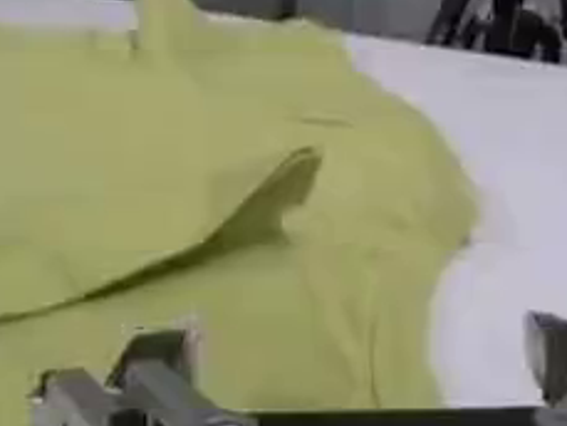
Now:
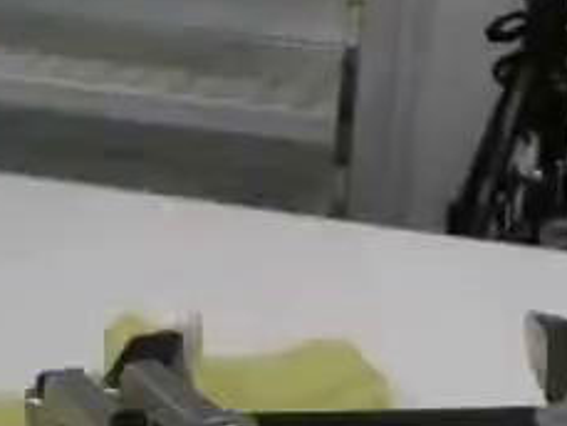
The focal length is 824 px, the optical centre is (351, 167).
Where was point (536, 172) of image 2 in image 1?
[492, 16]
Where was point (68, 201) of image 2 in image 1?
out of view
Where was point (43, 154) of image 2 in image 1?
out of view
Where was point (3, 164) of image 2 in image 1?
out of view
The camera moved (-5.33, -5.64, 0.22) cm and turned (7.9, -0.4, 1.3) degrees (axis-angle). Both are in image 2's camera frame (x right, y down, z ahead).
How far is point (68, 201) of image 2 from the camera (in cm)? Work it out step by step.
In image 1: out of view, so can't triangulate
Depth by eye ≈ 54.9 cm
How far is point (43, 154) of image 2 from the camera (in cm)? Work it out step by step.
In image 1: out of view, so can't triangulate
Depth by eye ≈ 145.1 cm
